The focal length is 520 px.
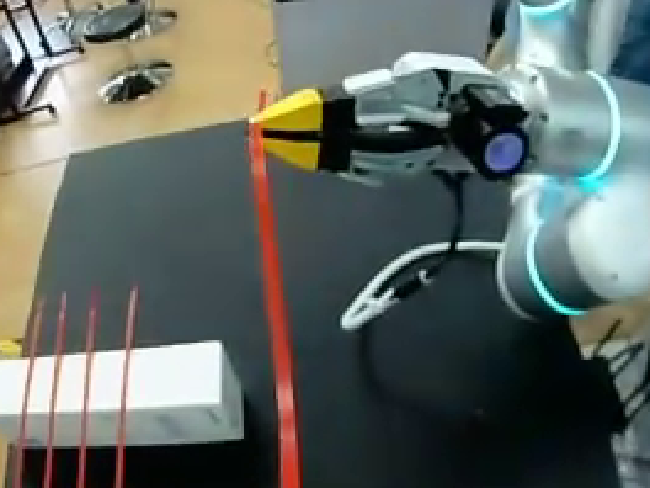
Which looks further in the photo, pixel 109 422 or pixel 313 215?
pixel 313 215

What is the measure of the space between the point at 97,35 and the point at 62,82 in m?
0.664

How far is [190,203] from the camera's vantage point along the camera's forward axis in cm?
73.7

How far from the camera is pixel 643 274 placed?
37.9 centimetres

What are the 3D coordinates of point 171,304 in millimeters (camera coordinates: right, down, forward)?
(-191, 74, 628)

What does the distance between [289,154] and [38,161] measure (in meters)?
2.204

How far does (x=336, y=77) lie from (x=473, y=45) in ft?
1.778

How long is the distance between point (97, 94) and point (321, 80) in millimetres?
1235

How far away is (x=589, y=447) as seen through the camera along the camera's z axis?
1.592 feet

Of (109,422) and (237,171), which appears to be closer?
(109,422)

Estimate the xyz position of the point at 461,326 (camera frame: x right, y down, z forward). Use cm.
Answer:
(16.0, 9.4, 59.0)

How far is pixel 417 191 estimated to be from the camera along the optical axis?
28.66 inches

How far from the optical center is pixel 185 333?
1.967 feet

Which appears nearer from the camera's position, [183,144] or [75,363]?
[75,363]

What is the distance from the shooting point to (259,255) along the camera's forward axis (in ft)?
2.194

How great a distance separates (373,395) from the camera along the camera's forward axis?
1.776 feet

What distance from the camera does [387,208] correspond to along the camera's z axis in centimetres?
70.9

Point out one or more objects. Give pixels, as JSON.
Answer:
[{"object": "taut red tape", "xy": [274, 306]}]
